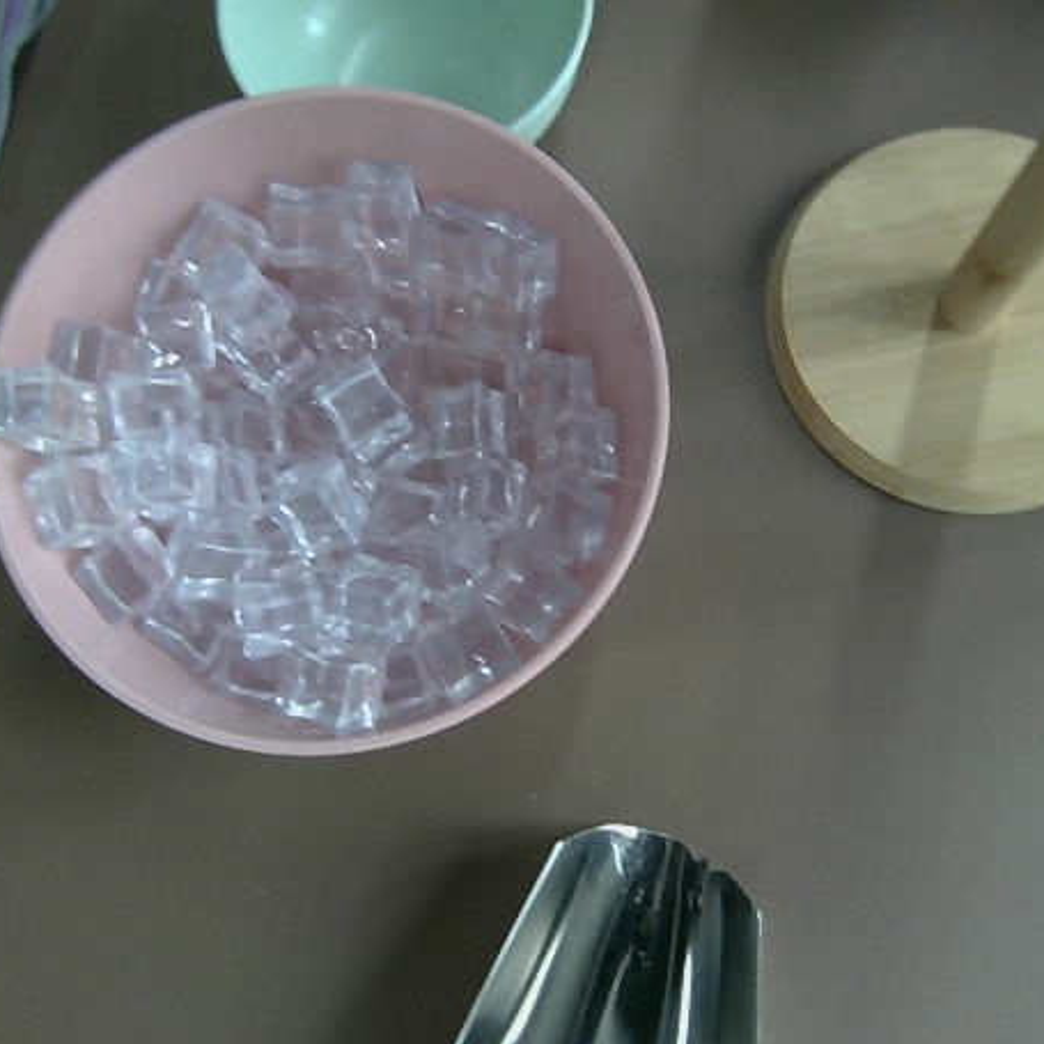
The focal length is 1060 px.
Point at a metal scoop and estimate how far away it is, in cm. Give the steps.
Location: (618, 996)
Edge pixels: (494, 963), (756, 963)
Size in the image = 756 - 494 = 262 px
True size ≈ 8.3 cm
Distance from the camera = focal length * true size / size in the image = 1060 * 8.3 / 262 = 33.6 cm
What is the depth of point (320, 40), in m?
0.419
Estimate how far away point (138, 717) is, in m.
0.384
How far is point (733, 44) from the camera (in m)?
0.436
